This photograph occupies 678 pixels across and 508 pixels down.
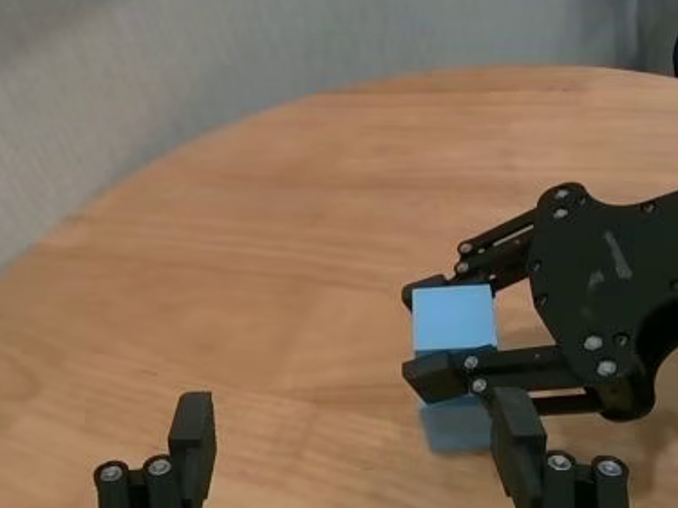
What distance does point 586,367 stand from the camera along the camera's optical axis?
220 mm

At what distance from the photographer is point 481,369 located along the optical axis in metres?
0.245

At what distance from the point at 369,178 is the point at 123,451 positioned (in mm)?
225

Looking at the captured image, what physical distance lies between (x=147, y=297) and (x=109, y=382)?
63 millimetres

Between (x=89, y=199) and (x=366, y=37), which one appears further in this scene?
(x=366, y=37)

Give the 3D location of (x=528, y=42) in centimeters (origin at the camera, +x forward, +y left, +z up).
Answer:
(103.3, -27.7, 31.0)

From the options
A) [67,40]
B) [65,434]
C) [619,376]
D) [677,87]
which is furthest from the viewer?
[67,40]

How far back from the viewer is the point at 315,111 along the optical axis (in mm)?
544

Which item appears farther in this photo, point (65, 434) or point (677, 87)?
point (677, 87)

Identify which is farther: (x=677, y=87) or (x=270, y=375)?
(x=677, y=87)

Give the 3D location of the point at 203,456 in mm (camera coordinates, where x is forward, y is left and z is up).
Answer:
(153, 29, -43)

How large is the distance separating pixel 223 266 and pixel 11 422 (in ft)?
0.481

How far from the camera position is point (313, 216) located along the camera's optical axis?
451mm

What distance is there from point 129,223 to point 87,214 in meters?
0.045

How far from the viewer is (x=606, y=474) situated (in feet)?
0.451

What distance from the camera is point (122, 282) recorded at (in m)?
0.450

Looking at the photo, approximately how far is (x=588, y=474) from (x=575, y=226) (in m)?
0.132

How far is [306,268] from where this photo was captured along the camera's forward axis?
1.365ft

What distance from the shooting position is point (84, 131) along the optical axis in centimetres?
51.6

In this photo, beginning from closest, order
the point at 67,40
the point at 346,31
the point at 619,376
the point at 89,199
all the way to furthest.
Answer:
1. the point at 619,376
2. the point at 67,40
3. the point at 89,199
4. the point at 346,31

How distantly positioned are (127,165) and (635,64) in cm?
118.7

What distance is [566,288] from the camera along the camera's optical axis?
24.3 centimetres

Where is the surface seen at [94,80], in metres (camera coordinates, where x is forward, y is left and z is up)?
(0.511, 0.181, 0.129)
